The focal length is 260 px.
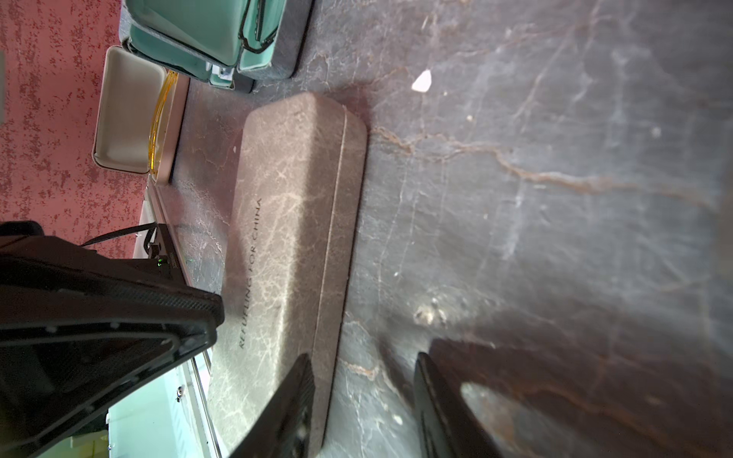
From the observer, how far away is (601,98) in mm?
69

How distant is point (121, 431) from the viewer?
480 millimetres

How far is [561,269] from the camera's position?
72 mm

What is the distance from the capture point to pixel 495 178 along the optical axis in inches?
3.36

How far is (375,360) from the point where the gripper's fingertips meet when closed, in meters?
0.02

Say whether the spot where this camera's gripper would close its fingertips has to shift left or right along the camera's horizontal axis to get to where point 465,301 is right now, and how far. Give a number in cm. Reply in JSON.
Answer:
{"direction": "right", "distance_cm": 3.5}

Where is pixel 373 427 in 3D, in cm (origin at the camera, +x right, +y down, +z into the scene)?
(0.5, 8.1, 11.0)

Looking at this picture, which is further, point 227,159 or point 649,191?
point 227,159

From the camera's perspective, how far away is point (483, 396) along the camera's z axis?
0.08 meters

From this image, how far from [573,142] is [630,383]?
2.30 inches

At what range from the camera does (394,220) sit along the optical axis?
0.11m

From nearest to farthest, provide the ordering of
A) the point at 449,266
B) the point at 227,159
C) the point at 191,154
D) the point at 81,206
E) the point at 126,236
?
the point at 449,266
the point at 227,159
the point at 191,154
the point at 81,206
the point at 126,236

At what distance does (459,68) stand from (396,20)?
0.04m

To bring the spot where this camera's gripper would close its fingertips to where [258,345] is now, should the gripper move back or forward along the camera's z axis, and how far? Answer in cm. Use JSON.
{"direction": "forward", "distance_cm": 1.7}

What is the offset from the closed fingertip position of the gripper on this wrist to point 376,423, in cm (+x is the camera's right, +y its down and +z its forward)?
(0.6, 2.8, 1.4)

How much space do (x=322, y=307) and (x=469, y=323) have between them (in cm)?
6.1

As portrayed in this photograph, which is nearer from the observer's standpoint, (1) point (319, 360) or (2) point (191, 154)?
(1) point (319, 360)

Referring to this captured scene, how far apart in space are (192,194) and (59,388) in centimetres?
24.4

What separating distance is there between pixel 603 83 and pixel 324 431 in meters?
0.17

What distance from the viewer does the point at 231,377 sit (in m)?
0.13

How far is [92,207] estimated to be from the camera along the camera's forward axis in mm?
492

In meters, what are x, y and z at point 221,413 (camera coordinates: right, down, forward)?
(-0.072, 0.091, 0.132)

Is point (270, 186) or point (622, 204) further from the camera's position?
point (270, 186)

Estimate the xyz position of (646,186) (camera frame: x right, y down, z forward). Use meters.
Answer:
(0.069, -0.009, 0.062)

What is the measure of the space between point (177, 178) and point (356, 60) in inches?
14.30

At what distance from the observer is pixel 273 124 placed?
0.387 ft

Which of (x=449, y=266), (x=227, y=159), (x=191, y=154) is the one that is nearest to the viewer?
(x=449, y=266)
